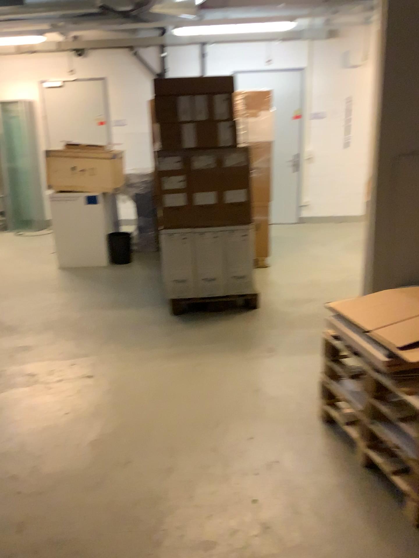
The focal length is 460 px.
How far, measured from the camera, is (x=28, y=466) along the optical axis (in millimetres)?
2260

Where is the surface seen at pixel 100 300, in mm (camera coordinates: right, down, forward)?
(-1028, 266, 4410)

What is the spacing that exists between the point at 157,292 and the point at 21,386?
1828mm

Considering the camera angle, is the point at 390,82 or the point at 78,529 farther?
the point at 390,82

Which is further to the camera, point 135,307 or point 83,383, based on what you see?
point 135,307

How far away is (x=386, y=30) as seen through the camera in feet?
9.12

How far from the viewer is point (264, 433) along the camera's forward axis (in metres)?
2.42

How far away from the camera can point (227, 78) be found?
356cm

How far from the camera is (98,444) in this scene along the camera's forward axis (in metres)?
2.39

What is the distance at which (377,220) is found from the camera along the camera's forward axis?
3.01m

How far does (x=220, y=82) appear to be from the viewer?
3545 millimetres

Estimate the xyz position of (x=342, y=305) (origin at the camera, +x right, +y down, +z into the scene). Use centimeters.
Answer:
(68, 16, 235)

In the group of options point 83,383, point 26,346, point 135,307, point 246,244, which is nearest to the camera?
point 83,383

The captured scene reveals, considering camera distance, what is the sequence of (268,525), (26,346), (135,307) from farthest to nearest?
(135,307) > (26,346) > (268,525)

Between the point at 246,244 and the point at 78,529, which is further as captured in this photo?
the point at 246,244

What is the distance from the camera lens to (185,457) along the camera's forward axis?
2.27 meters

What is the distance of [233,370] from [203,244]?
1.21 meters

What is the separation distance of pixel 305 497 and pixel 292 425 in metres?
0.51

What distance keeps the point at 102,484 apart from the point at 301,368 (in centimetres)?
148

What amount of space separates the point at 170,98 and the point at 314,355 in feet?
7.18

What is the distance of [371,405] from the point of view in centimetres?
216

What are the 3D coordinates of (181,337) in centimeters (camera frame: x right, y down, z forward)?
(-21, 50, 356)

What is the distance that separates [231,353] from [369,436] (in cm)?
130
